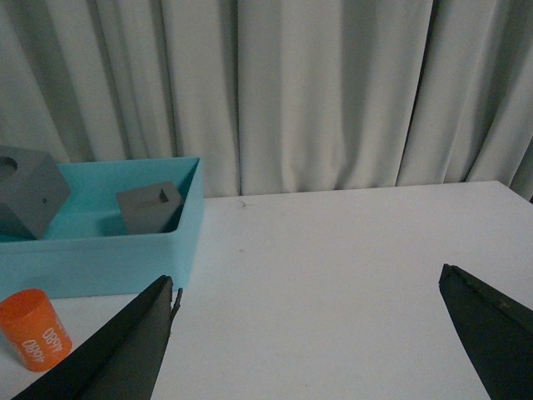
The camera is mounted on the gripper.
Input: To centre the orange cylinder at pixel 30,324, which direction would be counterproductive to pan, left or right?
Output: right
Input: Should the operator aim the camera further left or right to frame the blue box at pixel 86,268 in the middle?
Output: left
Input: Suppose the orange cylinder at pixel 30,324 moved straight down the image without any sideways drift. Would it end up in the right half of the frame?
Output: no
